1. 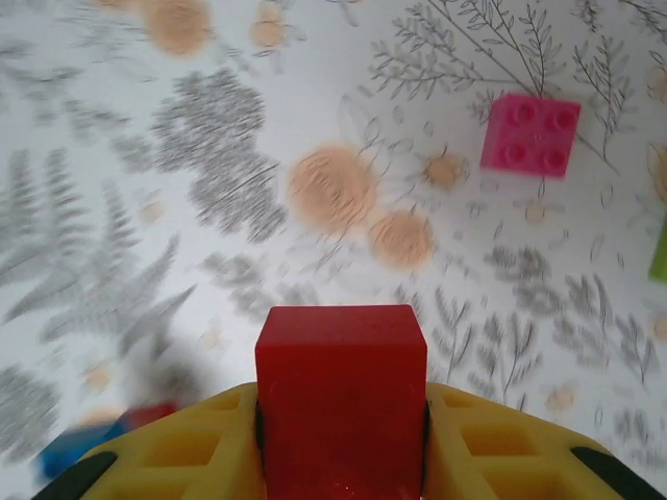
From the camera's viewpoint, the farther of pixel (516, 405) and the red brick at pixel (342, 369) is pixel (516, 405).
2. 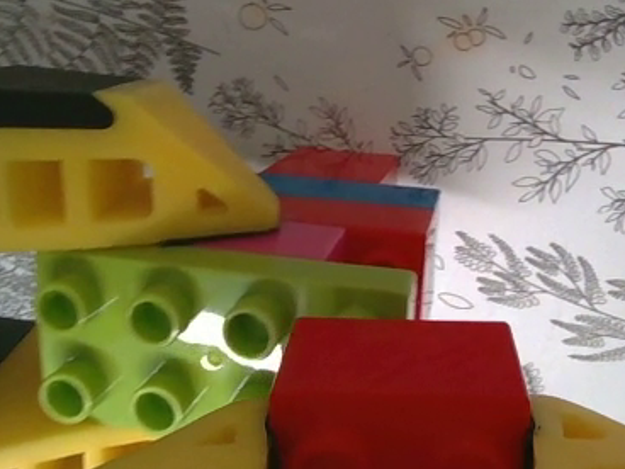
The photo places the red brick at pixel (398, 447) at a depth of 8.1cm.
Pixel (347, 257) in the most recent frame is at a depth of 13.1cm.
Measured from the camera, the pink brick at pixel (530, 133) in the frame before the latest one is 16.9cm away.
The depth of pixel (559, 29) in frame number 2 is 17.7cm.
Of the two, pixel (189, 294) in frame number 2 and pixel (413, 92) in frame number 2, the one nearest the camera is pixel (189, 294) in frame number 2.
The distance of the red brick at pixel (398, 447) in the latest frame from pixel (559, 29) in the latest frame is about 14.0cm.
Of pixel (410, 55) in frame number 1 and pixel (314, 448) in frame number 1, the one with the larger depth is pixel (410, 55) in frame number 1.
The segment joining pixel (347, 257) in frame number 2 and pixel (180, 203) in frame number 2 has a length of 3.4cm.
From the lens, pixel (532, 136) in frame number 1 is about 16.9cm away.
